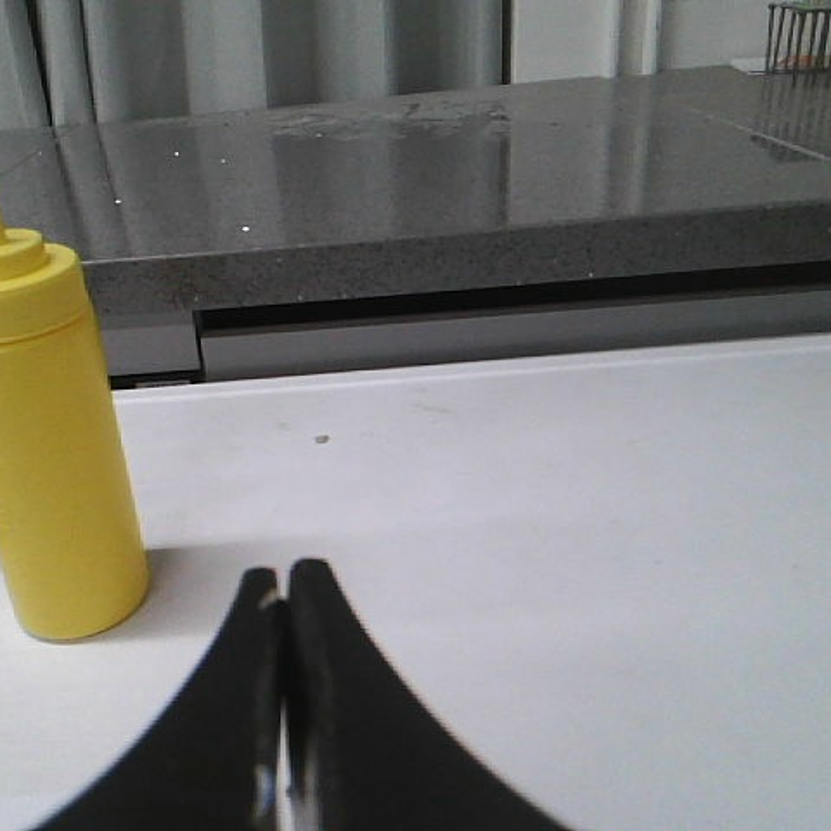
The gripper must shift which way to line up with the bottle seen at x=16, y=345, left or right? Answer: left
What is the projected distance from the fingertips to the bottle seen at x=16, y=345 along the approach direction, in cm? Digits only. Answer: 19.8
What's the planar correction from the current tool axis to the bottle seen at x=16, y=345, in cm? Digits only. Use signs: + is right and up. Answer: (-10.0, -2.0)
